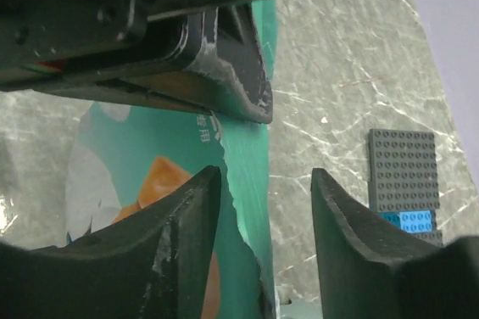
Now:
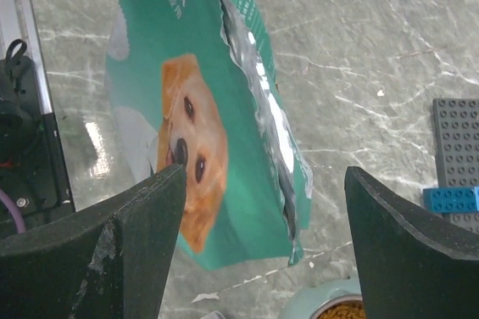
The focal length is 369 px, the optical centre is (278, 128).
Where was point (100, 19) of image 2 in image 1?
hidden
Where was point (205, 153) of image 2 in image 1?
moved
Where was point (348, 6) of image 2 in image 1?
[299, 29]
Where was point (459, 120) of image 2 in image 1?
[391, 150]
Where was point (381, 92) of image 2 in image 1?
[324, 119]
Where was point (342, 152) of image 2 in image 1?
[287, 178]
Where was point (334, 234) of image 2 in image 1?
[277, 259]
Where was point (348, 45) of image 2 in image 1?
[297, 70]
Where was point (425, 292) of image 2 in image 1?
on the gripper
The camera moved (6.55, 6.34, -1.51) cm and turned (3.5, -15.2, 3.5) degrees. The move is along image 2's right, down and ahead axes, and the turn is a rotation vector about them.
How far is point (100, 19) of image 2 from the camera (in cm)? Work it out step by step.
Same point in image 1: hidden, so can't triangulate
Depth ≈ 50.4 cm
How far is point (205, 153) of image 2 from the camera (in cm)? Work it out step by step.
Same point in image 1: it moved, so can't triangulate
Depth ≈ 19.0 cm
